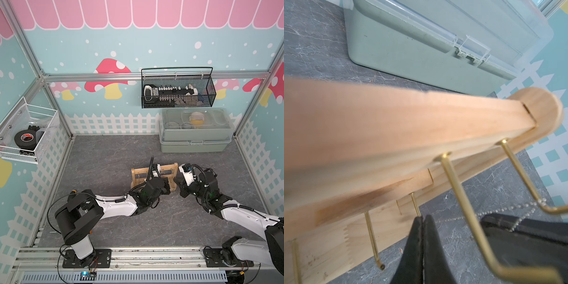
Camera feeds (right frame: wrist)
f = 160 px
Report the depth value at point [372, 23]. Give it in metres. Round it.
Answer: It's 0.21 m away.
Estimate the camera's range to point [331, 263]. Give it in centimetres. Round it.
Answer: Close to 14 cm.
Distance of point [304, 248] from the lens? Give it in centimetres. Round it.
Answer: About 14 cm.
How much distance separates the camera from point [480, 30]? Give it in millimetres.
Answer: Its depth is about 301 mm.
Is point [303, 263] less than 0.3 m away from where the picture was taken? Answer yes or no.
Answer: yes
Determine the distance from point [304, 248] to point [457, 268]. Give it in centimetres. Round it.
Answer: Somewhere around 19 cm.
